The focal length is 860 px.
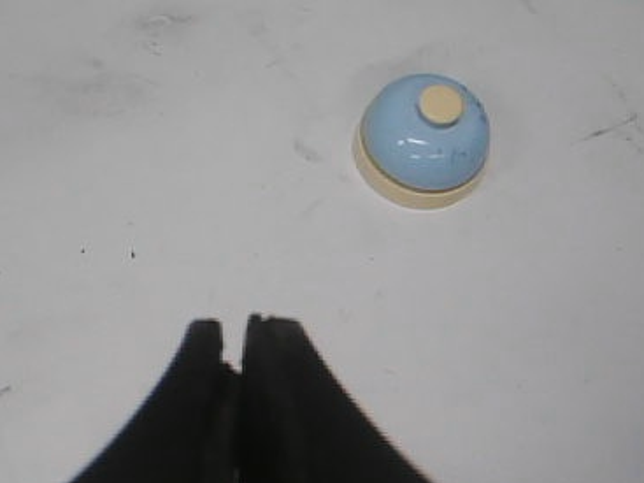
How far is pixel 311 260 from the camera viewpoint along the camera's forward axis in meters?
0.390

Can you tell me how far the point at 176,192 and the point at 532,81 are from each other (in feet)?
0.634

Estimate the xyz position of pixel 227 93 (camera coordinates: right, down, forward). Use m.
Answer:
(-0.047, -0.074, 0.424)

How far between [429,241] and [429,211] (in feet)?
0.051

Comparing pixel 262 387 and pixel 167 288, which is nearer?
pixel 262 387

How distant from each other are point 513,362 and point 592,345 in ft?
0.121

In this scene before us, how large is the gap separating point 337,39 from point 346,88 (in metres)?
0.031

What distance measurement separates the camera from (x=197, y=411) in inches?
3.72

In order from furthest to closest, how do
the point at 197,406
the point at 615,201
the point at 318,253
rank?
the point at 615,201
the point at 318,253
the point at 197,406

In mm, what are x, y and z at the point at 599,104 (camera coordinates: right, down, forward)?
(140, -70, 449)

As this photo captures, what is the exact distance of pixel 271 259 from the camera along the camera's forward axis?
388 millimetres

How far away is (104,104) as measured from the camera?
1.350 ft

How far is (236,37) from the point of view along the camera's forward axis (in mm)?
439

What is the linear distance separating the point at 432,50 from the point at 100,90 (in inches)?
6.80

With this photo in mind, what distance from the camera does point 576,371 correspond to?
0.384 m

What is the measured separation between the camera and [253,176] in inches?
15.95

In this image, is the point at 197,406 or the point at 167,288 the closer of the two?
the point at 197,406

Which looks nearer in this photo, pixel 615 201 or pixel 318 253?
pixel 318 253

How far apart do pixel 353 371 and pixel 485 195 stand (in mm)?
110

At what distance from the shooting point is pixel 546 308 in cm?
39.5

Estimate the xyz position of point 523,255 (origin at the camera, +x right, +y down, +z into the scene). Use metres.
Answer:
(0.092, 0.006, 0.406)

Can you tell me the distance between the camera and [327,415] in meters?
0.094

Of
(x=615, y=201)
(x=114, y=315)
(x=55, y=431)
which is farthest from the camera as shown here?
(x=615, y=201)
